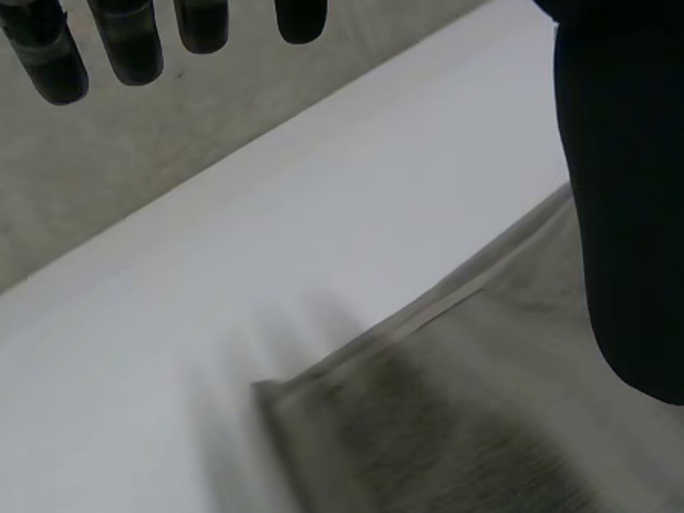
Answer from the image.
**between the spot at pixel column 265, row 198 and the spot at pixel column 95, row 117 which is further from camera**
The more distant is the spot at pixel column 95, row 117.

**Estimate the camera's range to the spot at pixel column 26, row 354. [cm] Roughly is fine.**
46 cm.

**How far away from the viewer does the spot at pixel column 219, row 201 sit? [cm] Roughly is fine.**
I'd say 54 cm.

**Could you estimate how far the spot at pixel column 84, row 262 is from the camera? [cm] Roughly is fine.**
58 cm.

**Please determine how far apart the spot at pixel column 95, row 117 and the spot at pixel column 380, row 49 are. [cm] Roughly is fine.**
They're about 32 cm apart.

**Please determine how far apart the spot at pixel column 84, row 262 and the spot at pixel column 219, row 201 are. [cm] Roughly is fine.**
Somewhere around 16 cm.

